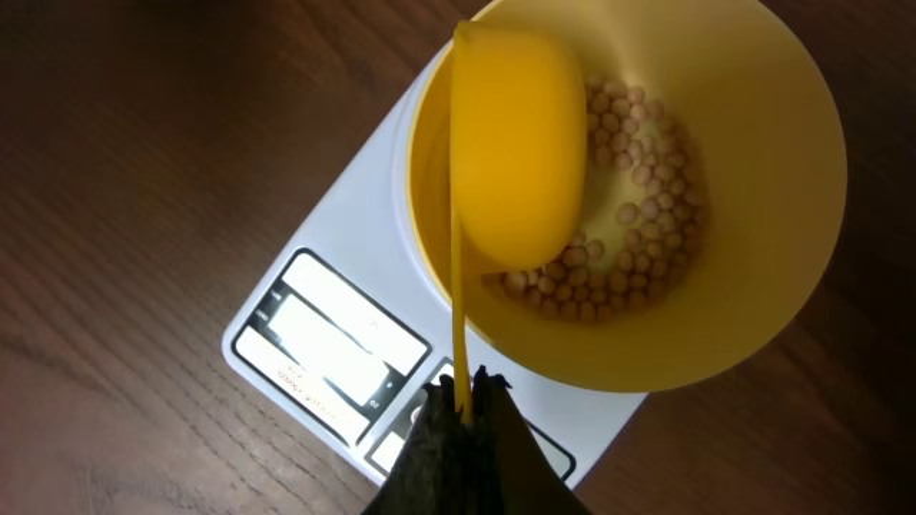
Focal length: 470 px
Pointing the fingers straight at the yellow bowl seen at <775, 215> calls for a shift of 9.6 cm right and 2.5 cm up.
The gripper's remaining advance to be level with the yellow bowl seen at <775, 215> is 5.9 cm.
